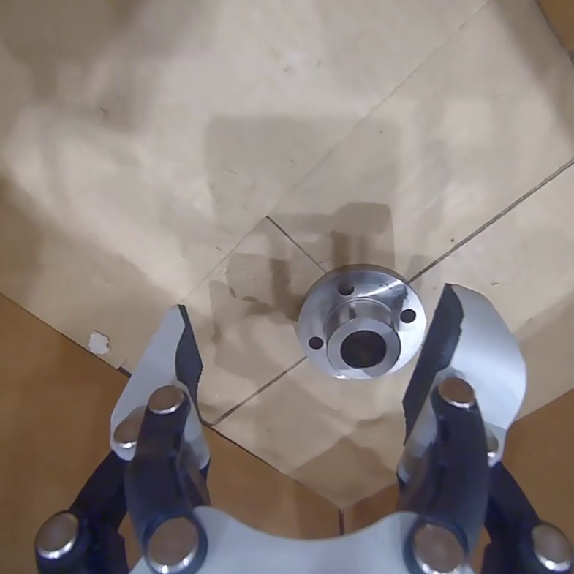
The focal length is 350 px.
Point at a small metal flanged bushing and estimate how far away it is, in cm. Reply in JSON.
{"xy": [360, 322], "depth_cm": 13.5}
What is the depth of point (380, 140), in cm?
12.0
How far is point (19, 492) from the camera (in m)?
0.116
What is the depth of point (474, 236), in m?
0.137
